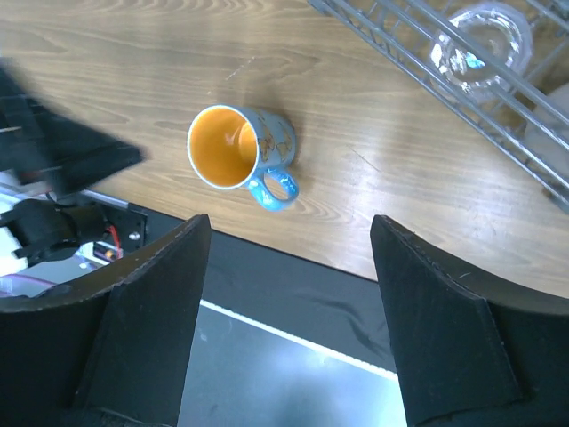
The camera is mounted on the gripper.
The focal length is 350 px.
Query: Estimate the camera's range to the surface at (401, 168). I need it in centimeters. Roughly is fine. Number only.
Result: 41
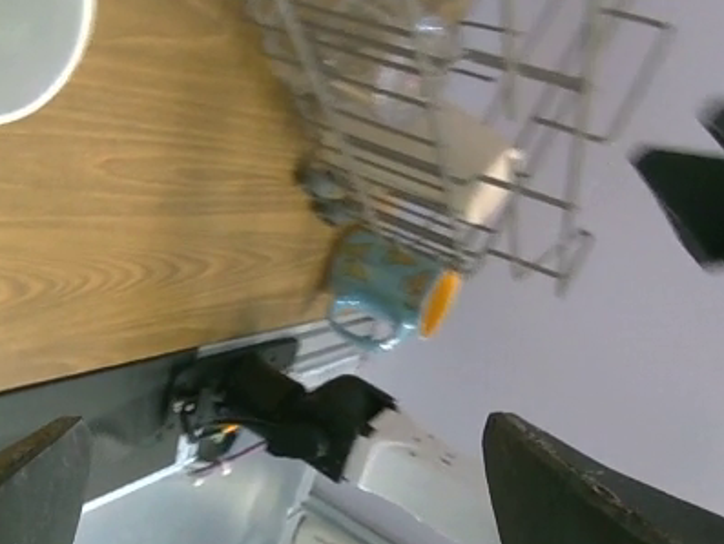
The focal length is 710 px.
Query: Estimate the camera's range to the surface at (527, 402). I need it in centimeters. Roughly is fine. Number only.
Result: 85
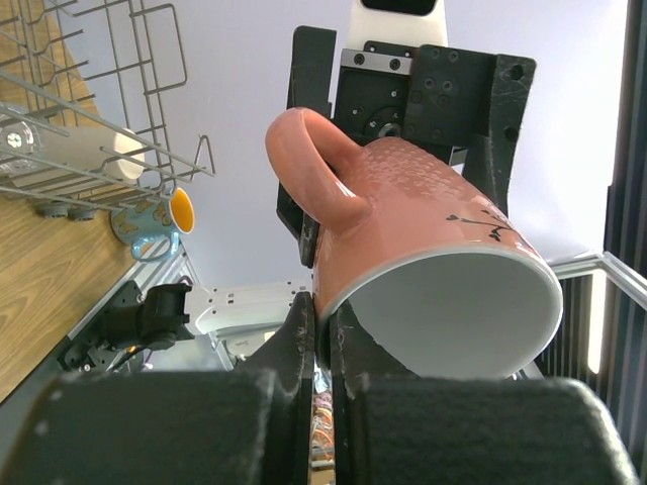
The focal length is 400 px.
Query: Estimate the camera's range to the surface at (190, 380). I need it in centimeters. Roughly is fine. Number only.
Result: 3
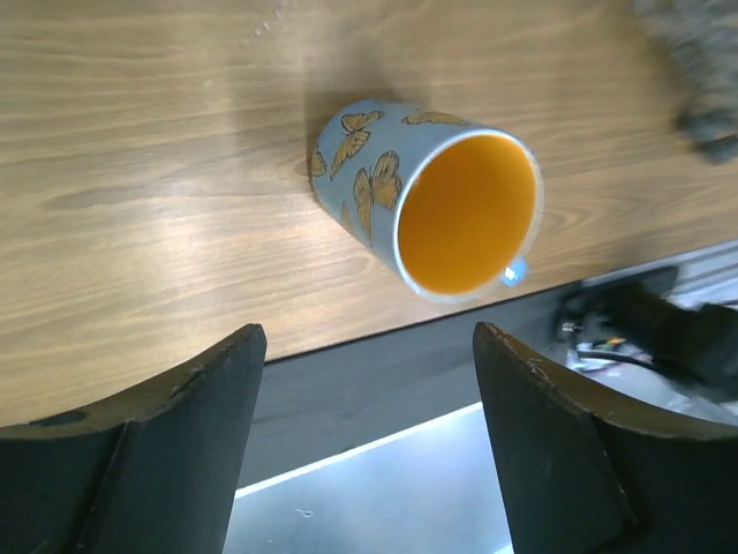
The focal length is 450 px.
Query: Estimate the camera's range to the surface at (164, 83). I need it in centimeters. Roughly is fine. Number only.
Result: 23
